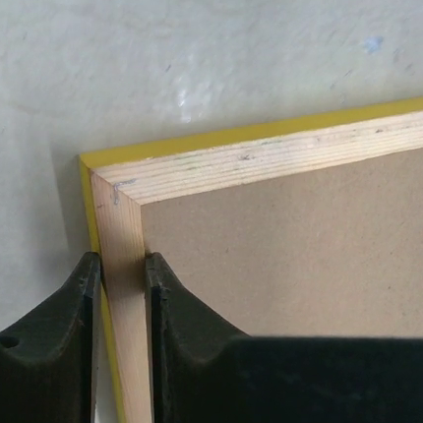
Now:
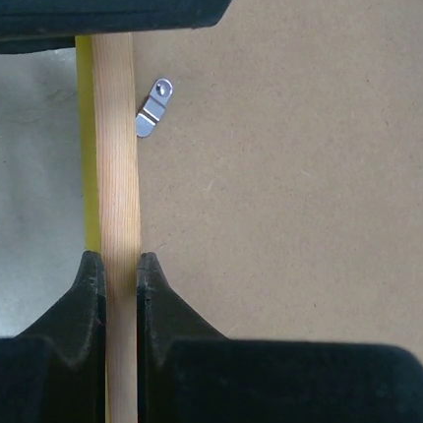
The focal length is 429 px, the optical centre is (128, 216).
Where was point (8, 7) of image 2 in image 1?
moved
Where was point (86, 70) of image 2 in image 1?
moved
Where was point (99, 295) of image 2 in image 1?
on the gripper
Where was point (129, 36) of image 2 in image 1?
moved
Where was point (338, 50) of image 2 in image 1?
out of view
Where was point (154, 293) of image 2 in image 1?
on the gripper
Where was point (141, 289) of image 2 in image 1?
on the gripper
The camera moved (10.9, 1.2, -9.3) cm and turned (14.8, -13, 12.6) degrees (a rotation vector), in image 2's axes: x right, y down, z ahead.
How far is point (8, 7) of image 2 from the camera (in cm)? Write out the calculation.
Match in image 1: it moved, so can't triangulate
Depth by eye: about 8.3 cm
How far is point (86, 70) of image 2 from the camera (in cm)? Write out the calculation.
Match in image 1: it moved, so can't triangulate
Depth by eye: about 13.9 cm
